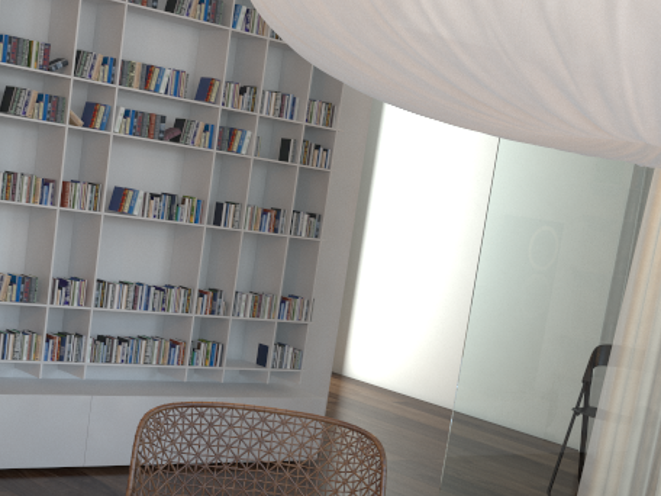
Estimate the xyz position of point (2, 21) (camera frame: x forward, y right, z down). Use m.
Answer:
(5.30, -1.30, -0.88)

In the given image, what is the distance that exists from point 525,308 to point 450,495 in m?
0.65

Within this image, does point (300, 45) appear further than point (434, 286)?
No

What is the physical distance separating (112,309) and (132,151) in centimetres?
72

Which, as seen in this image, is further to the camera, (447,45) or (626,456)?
(626,456)

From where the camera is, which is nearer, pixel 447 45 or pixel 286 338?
pixel 447 45

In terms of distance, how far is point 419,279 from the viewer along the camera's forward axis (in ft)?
29.2

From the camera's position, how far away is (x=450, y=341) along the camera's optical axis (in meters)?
8.63

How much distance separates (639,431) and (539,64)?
2.08 metres

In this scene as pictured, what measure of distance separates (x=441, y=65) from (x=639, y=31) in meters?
0.33

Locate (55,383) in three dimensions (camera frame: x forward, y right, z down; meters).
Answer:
(5.50, -1.18, 0.58)

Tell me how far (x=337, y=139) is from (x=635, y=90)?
487cm

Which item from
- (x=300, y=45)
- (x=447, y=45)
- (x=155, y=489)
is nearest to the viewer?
(x=447, y=45)

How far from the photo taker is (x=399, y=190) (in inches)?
360

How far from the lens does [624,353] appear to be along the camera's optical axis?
356 cm

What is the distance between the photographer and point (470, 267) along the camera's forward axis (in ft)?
28.1

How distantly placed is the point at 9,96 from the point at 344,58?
11.4 feet

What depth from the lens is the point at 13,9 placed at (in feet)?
17.5

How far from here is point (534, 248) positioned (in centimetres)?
385

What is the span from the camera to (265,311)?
6051 millimetres

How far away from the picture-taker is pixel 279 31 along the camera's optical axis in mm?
2079

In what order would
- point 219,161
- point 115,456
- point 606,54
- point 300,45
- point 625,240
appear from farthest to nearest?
point 219,161 → point 115,456 → point 625,240 → point 300,45 → point 606,54

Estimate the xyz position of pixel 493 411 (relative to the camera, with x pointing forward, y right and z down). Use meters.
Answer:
(3.90, 0.50, 0.50)
